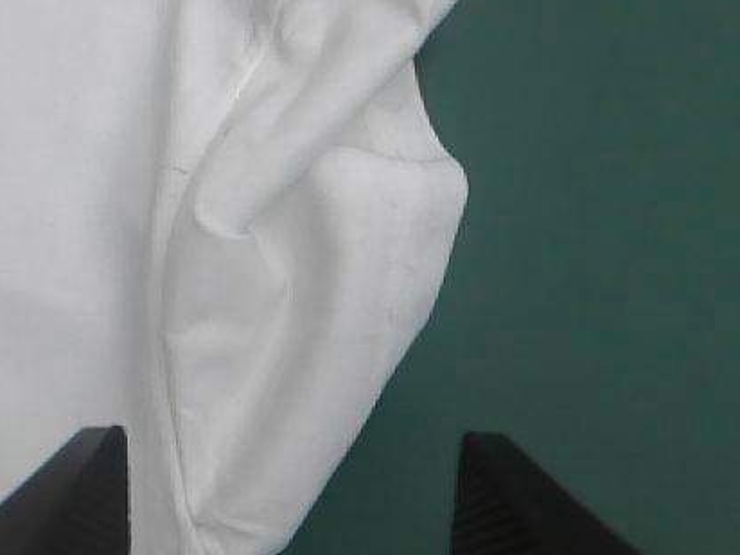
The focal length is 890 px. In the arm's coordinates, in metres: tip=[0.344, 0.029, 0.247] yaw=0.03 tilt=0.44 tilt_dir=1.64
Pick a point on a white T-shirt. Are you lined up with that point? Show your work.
White T-shirt: pixel (74, 148)
Where the gripper would land: (291, 404)
Offset right in the picture ≈ -0.075 m
Offset up in the picture ≈ 0.081 m
Picture right, in the arm's axes = (cos(yaw), sin(yaw)) = (cos(0.03), sin(0.03)) = (1.000, 0.030)
Picture up, in the arm's axes = (-sin(yaw), cos(yaw)) = (-0.030, 1.000)
Move = offset right * picture right + offset up * picture up = -0.075 * (1.000, 0.030) + 0.081 * (-0.030, 1.000) = (-0.077, 0.079) m
New position = tip + move = (0.344, 0.029) + (-0.077, 0.079) = (0.267, 0.108) m
Length of the move = sqrt((-0.077)^2 + 0.079^2) = 0.110 m
Lined up (within 0.02 m)? 0.110 >= 0.02, so no
